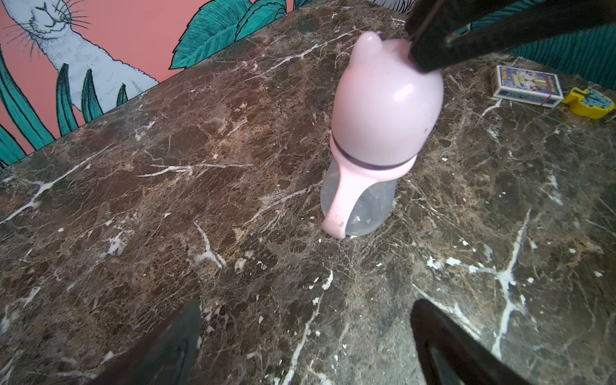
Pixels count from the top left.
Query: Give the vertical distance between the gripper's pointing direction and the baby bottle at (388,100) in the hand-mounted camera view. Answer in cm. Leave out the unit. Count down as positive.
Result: -7.4
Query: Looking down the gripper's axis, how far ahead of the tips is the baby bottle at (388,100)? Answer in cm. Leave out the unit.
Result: 5.8
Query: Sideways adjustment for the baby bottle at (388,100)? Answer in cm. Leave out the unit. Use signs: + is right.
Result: 4.5
